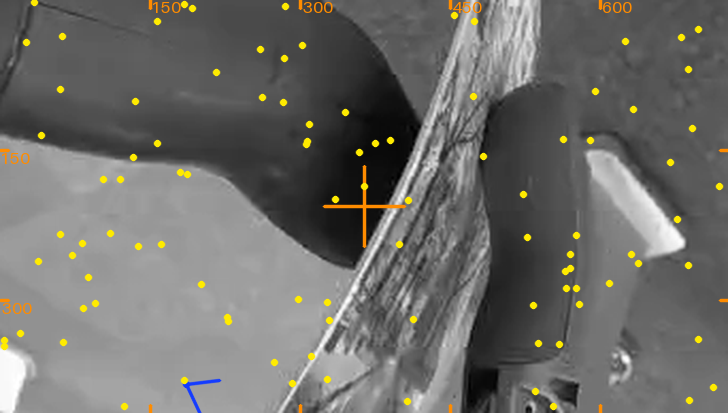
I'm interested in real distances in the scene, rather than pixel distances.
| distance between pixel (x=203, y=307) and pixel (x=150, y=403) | 0.80 m |
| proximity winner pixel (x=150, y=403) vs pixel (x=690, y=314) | pixel (x=690, y=314) |
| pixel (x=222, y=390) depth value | 2.63 m |
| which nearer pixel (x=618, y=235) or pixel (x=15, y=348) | pixel (x=618, y=235) |
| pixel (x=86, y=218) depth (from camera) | 1.99 m |
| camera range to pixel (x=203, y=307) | 2.21 m |
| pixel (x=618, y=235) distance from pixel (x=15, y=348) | 1.95 m |
